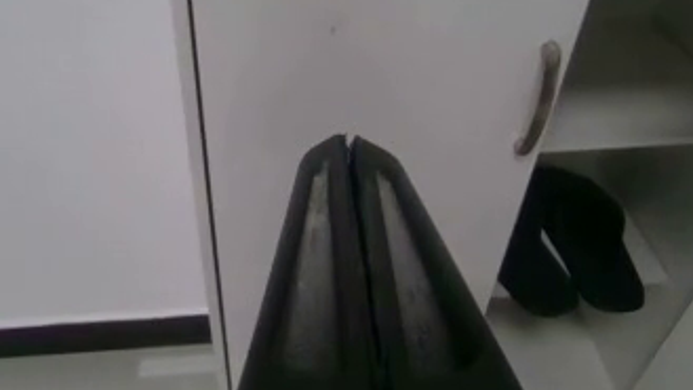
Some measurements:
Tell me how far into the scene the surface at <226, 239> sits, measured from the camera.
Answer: 56 cm.
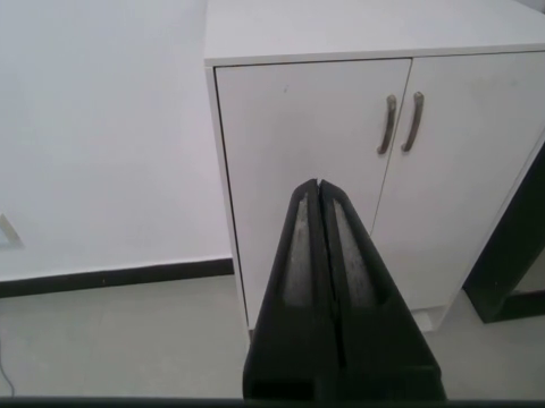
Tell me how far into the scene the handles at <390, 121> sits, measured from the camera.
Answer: 55 cm.
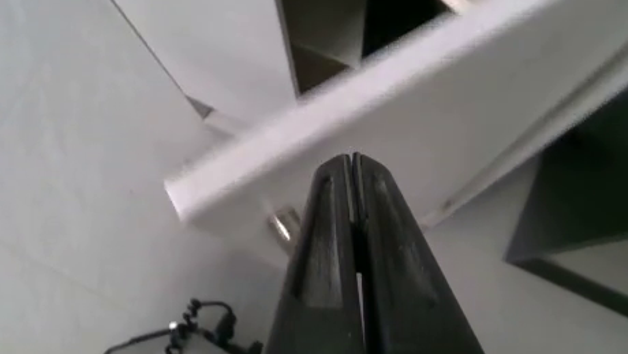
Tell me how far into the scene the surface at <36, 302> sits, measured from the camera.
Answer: 105 cm.
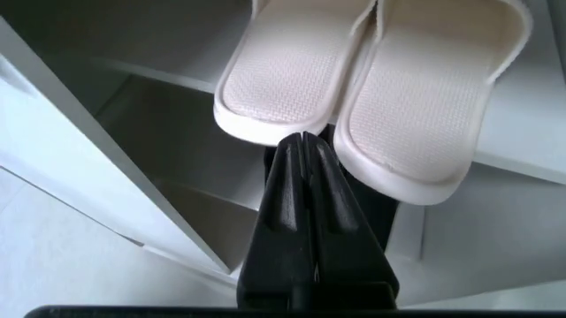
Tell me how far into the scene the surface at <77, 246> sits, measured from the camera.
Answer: 80 cm.
